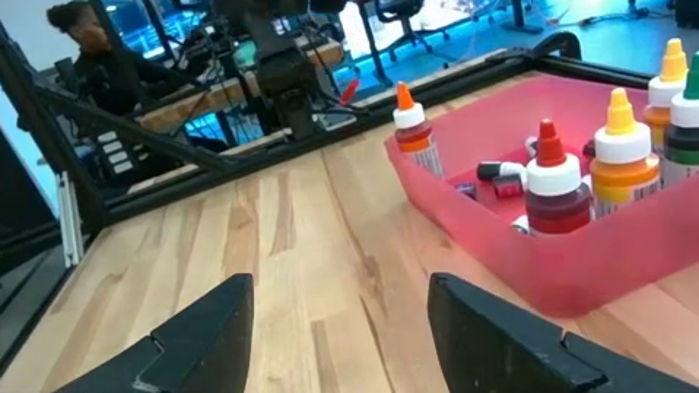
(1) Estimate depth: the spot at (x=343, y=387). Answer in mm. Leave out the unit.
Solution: 302
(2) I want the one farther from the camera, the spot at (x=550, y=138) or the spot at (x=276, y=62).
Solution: spot at (x=276, y=62)
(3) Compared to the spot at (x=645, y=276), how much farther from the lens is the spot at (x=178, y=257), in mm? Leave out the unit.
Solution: 248
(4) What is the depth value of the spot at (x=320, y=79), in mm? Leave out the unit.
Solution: 727
